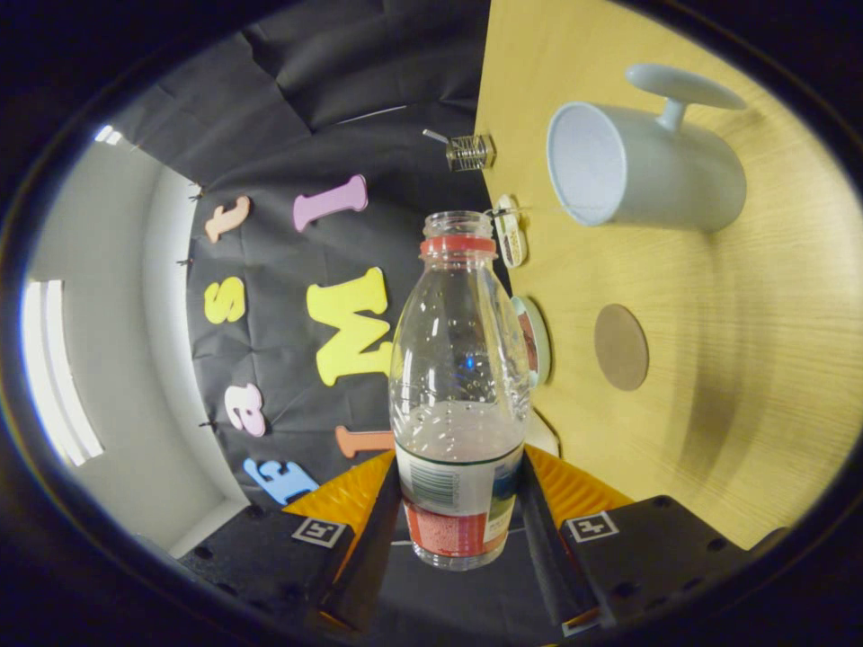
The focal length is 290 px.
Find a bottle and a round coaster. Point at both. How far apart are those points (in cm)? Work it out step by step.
Bottle: pixel (460, 380), depth ≈ 9.9 cm
Round coaster: pixel (620, 340), depth ≈ 24.0 cm
Offset in the image plane ≈ 15.4 cm
Depth offset = 24.0 - 9.9 = 14.1 cm
Total distance = √(offset in the image plane² + depth offset²) = √(15.4² + 14.1²) = 20.9 cm
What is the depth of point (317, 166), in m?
0.73
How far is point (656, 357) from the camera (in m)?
0.19
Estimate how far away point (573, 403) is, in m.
0.38
